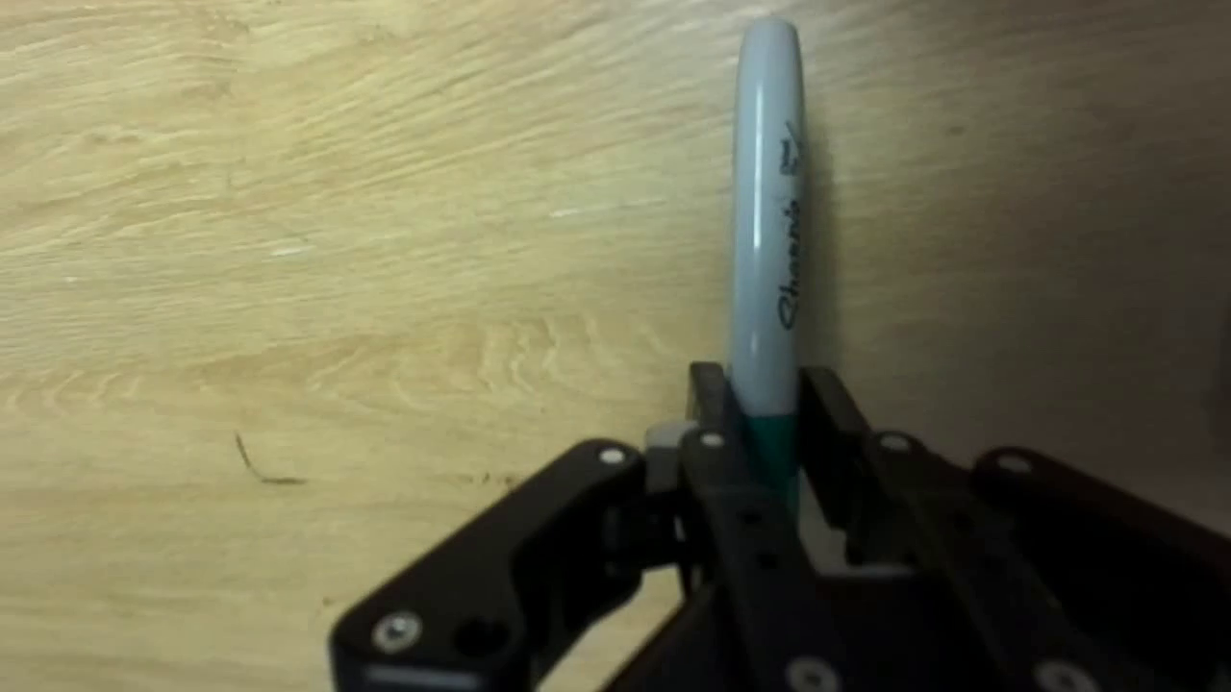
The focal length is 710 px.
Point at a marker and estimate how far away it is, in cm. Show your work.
Position in the image: (771, 147)
Endpoints: (733, 262), (800, 263)
Size in pixels = sqrt((800 - 733)**2 + (263 - 262)**2) = 67 px
Real size ~ 1.5 cm
Depth = focal length * real size / size in pixels = 710 * 1.5 / 67 = 15.9 cm
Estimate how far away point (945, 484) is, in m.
0.11
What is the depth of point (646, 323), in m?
0.26
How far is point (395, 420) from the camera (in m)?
0.31
